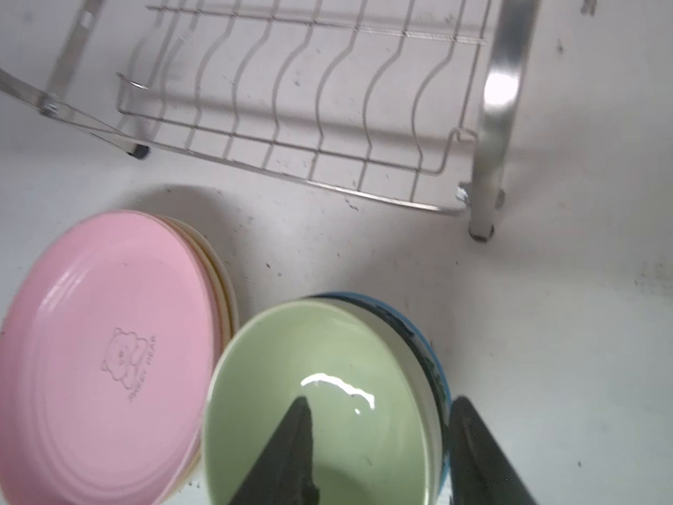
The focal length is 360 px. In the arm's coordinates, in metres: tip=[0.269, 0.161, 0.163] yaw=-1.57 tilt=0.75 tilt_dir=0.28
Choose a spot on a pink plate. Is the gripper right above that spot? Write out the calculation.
Pink plate: pixel (109, 348)
Going straight down, the gripper lands at: (409, 377)
Offset right in the image ≈ -0.242 m
Offset up in the image ≈ -0.003 m
Image right, in the arm's axes = (cos(yaw), sin(yaw)) = (cos(-1.57), sin(-1.57)) = (0.001, -1.000)
Image up, in the arm's axes = (-sin(yaw), cos(yaw)) = (1.000, 0.001)
Move = offset right * image right + offset up * image up = -0.242 * (0.001, -1.000) + (-0.003) * (1.000, 0.001) = (-0.003, 0.242) m
Target = tip + move = (0.269, 0.161) + (-0.003, 0.242) = (0.266, 0.403) m
Length of the move = sqrt((-0.003)^2 + 0.242^2) = 0.242 m
Lined up (within 0.02 m)? 0.242 >= 0.02, so no
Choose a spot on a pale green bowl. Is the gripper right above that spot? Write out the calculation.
Pale green bowl: pixel (305, 348)
Going straight down, the gripper lands at: (409, 377)
Offset right in the image ≈ -0.062 m
Offset up in the image ≈ 0.005 m
Image right, in the arm's axes = (cos(yaw), sin(yaw)) = (cos(-1.57), sin(-1.57)) = (0.001, -1.000)
Image up, in the arm's axes = (-sin(yaw), cos(yaw)) = (1.000, 0.001)
Move = offset right * image right + offset up * image up = -0.062 * (0.001, -1.000) + 0.005 * (1.000, 0.001) = (0.005, 0.062) m
Target = tip + move = (0.269, 0.161) + (0.005, 0.062) = (0.274, 0.223) m
Length of the move = sqrt(0.005^2 + 0.062^2) = 0.062 m
Lined up (within 0.02 m)? 0.062 >= 0.02, so no
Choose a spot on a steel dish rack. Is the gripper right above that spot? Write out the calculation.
Steel dish rack: pixel (313, 64)
Going straight down, the gripper lands at: (409, 377)
Offset right in the image ≈ -0.091 m
Offset up in the image ≈ 0.208 m
Image right, in the arm's axes = (cos(yaw), sin(yaw)) = (cos(-1.57), sin(-1.57)) = (0.001, -1.000)
Image up, in the arm's axes = (-sin(yaw), cos(yaw)) = (1.000, 0.001)
Move = offset right * image right + offset up * image up = -0.091 * (0.001, -1.000) + 0.208 * (1.000, 0.001) = (0.208, 0.091) m
Target = tip + move = (0.269, 0.161) + (0.208, 0.091) = (0.477, 0.252) m
Length of the move = sqrt(0.208^2 + 0.091^2) = 0.227 m
Lined up (within 0.02 m)? 0.227 >= 0.02, so no
